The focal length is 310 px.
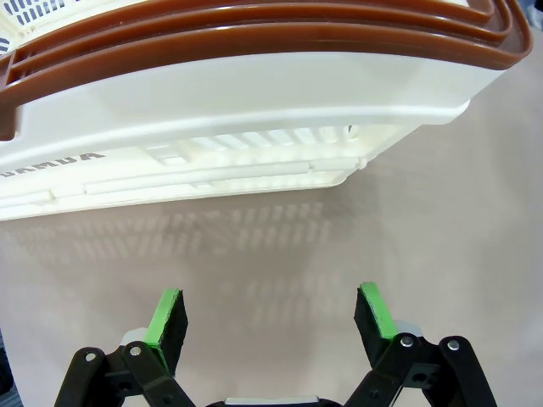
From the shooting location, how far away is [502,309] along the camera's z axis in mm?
249

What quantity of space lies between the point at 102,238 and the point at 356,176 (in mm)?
230

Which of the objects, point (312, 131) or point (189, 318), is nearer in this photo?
point (312, 131)

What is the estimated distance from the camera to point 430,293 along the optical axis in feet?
0.818

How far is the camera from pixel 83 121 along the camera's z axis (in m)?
0.071

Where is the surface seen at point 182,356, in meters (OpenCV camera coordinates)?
(-0.076, 0.127, 0.238)

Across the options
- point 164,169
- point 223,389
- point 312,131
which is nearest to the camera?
point 312,131

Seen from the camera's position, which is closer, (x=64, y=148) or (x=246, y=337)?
(x=64, y=148)

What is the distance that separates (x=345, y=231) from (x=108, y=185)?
0.605 ft

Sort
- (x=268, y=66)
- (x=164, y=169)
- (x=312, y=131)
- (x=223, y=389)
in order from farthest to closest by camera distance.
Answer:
(x=223, y=389), (x=164, y=169), (x=312, y=131), (x=268, y=66)

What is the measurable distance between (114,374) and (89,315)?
0.195 metres

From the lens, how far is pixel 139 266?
0.801 ft

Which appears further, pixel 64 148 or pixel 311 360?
pixel 311 360

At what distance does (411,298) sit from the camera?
9.78 inches

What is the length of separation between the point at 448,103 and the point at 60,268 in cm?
31.3

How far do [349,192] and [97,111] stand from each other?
219 millimetres

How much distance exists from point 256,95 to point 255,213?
0.183 m

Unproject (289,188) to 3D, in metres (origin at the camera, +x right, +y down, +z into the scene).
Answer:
(0.015, -0.016, 0.245)

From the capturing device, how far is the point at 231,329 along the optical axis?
9.51 inches

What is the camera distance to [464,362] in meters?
0.077

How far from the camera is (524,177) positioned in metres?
0.265

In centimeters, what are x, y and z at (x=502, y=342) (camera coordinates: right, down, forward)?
(25.4, 14.6, 24.6)

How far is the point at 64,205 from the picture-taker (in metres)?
0.219
